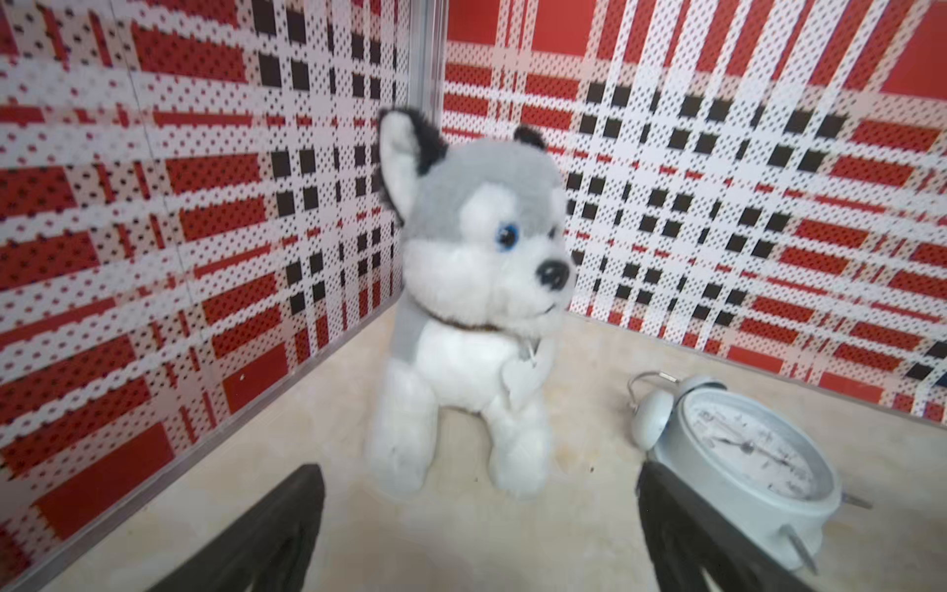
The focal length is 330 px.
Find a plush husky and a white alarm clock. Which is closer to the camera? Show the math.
Plush husky: pixel (477, 308), depth ≈ 18.6 cm
White alarm clock: pixel (743, 450), depth ≈ 25.5 cm
Depths: 18.6 < 25.5
Closer to the camera: plush husky
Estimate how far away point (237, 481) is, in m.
0.23
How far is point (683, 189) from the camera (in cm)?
43.2
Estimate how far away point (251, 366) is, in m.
0.32
